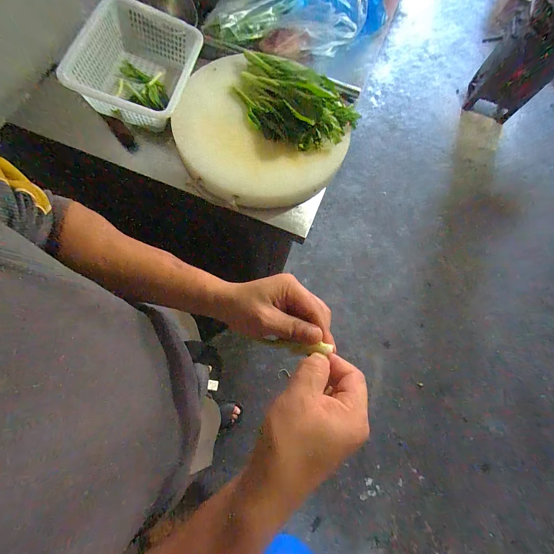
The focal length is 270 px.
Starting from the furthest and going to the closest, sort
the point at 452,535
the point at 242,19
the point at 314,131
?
1. the point at 452,535
2. the point at 242,19
3. the point at 314,131

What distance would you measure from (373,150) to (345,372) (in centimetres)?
179.5

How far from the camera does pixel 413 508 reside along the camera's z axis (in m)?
1.131

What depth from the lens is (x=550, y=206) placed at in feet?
5.609

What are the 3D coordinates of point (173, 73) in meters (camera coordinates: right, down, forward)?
(-0.276, -0.545, 0.721)

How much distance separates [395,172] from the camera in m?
1.679

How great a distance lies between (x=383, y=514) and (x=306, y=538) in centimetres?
33.6

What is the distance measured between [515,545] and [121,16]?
2.252 metres

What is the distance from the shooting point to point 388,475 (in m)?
1.183

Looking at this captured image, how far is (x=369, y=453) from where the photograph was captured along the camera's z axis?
1244 millimetres

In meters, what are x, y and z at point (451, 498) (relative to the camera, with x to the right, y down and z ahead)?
(0.766, 0.970, 1.188)

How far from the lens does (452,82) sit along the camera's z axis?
1971 millimetres

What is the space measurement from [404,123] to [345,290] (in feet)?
4.126

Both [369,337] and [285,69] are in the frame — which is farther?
[369,337]

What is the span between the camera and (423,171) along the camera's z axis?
5.613 feet

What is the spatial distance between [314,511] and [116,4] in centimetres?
177.9

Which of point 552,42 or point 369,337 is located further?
point 552,42

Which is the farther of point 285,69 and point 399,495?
point 399,495

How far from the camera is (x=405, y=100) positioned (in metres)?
1.864

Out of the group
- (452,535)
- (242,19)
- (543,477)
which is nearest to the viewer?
(242,19)

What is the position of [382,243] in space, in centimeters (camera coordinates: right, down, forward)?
(58.9, -18.4, 149.8)

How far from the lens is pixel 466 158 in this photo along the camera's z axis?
1712 millimetres

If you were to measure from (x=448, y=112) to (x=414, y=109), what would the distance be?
0.251 meters
